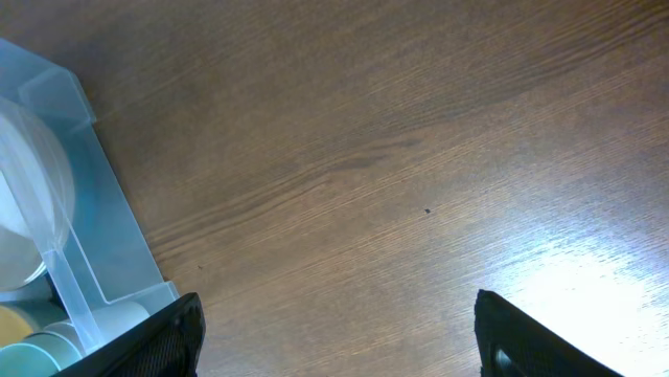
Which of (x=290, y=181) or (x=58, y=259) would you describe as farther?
(x=290, y=181)

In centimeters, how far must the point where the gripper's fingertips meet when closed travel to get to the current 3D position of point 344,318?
29.1

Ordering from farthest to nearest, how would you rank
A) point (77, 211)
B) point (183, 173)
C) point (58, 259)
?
point (183, 173), point (77, 211), point (58, 259)

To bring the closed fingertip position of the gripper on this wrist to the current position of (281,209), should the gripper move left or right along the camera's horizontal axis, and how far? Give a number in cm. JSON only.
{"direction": "left", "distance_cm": 5.4}

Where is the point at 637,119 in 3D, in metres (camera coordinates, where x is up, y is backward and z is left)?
(0.065, -0.325, -0.296)

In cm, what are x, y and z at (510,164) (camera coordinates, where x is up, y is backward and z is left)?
(2.3, -34.0, -18.1)

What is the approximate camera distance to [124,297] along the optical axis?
0.32m

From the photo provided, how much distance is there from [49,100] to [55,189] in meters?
0.12

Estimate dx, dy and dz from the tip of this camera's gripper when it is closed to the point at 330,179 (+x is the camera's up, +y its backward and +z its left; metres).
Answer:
(0.043, -0.267, 0.000)

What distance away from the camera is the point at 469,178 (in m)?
0.34

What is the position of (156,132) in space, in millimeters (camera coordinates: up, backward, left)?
(62, -384, 199)

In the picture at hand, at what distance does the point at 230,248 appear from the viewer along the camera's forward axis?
37.8cm

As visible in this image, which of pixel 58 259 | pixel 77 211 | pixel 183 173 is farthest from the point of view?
pixel 183 173

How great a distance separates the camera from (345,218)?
36.2cm

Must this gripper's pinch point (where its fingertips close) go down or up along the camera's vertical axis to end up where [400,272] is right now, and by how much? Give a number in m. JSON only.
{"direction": "down", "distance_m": 0.055}

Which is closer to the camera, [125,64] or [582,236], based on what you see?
[582,236]

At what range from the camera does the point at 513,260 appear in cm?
34.3

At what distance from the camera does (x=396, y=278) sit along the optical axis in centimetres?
35.7

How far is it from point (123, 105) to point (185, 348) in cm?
38.9

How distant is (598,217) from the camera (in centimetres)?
33.2

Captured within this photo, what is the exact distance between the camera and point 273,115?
1.205 ft

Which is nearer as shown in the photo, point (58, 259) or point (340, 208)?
point (58, 259)

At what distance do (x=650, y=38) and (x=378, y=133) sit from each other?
271mm

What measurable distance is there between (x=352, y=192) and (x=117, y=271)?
245 millimetres

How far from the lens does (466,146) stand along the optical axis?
345mm

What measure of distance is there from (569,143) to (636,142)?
61 millimetres
